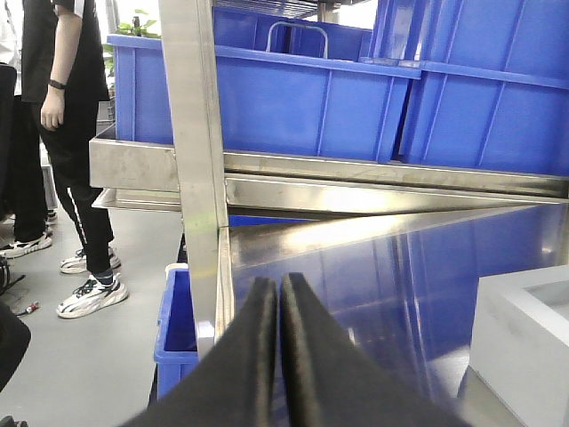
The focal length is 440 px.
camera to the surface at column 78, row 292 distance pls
186 centimeters.
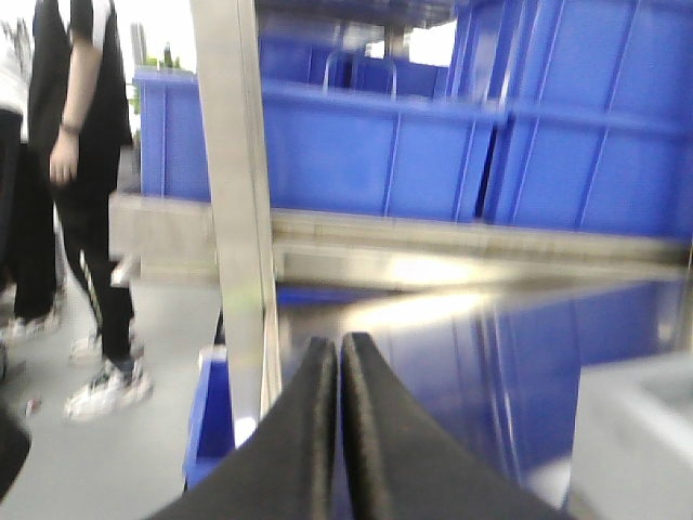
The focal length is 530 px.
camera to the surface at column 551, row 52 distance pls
69 centimeters.
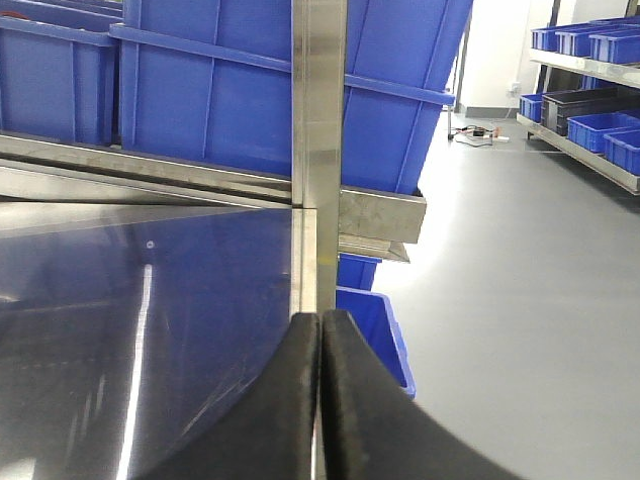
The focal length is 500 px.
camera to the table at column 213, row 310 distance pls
43 centimeters.
